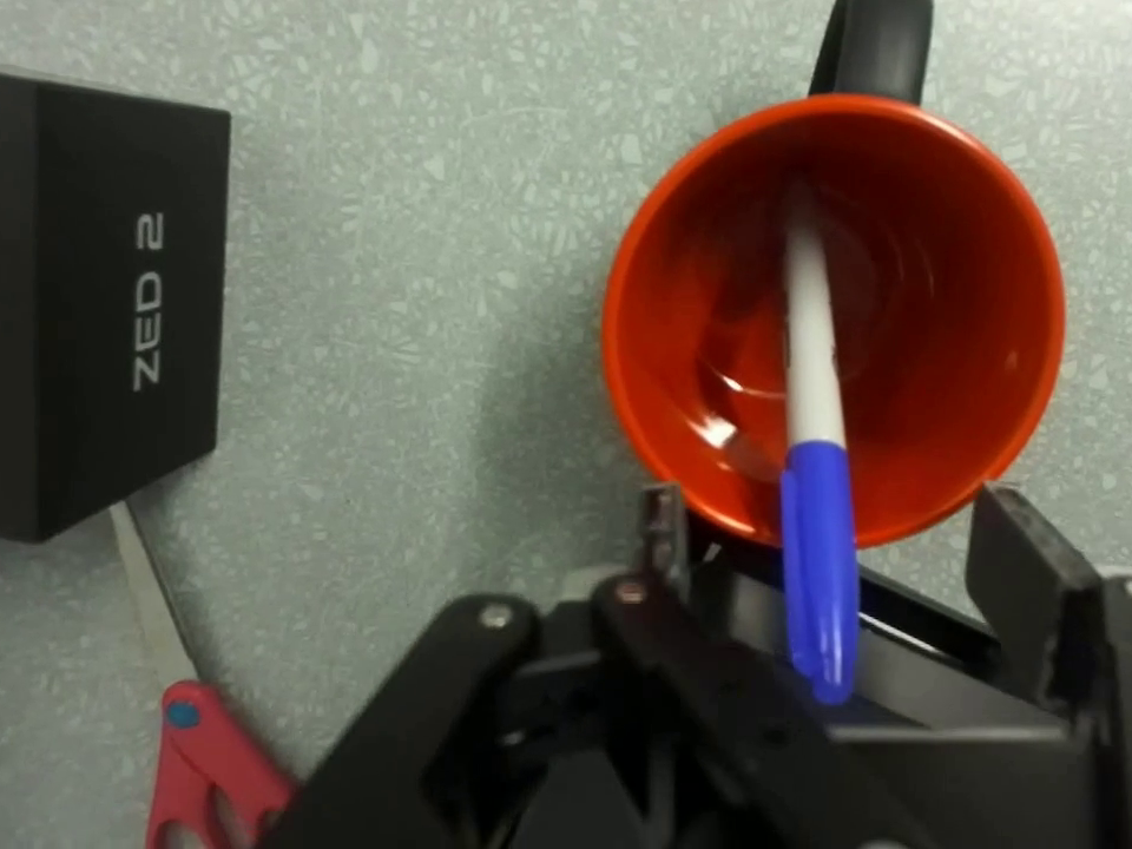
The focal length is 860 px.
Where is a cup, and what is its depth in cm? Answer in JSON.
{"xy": [947, 293], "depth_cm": 20.7}
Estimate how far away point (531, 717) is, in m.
0.12
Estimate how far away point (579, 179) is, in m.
0.24
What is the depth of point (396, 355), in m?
0.26
